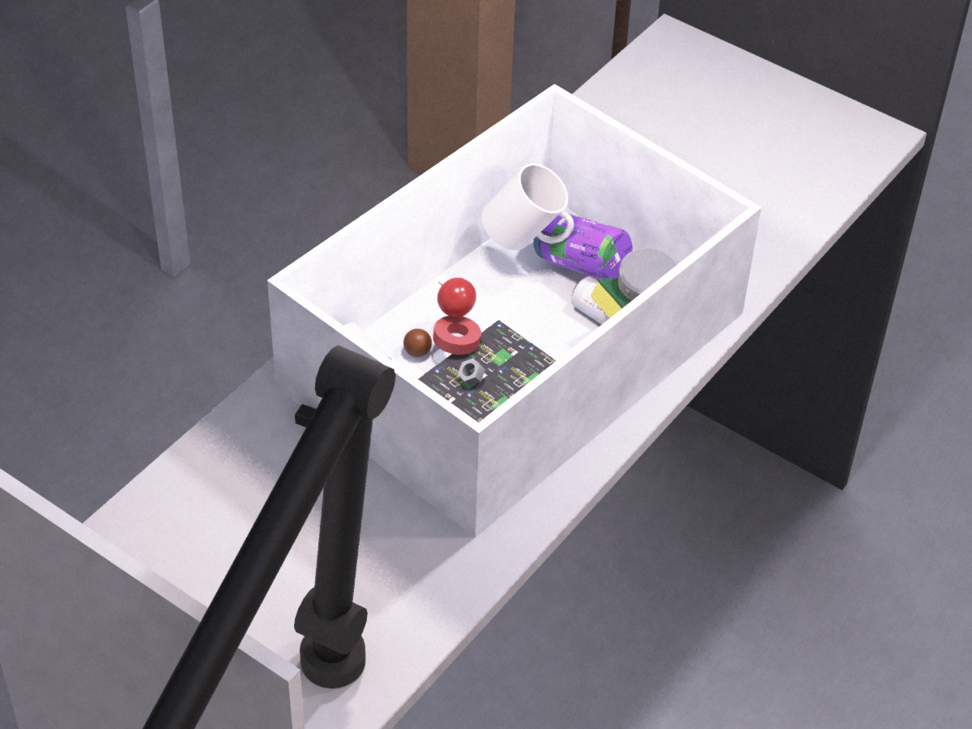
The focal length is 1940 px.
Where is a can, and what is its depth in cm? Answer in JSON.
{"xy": [642, 270], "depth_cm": 281.2}
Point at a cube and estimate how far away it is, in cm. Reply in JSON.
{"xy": [304, 415], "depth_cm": 277.6}
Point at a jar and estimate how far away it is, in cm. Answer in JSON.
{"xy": [586, 247], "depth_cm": 291.3}
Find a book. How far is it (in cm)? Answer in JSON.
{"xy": [500, 376], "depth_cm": 282.9}
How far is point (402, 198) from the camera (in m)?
2.81
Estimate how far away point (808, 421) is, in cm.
389.8
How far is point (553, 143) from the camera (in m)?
3.05
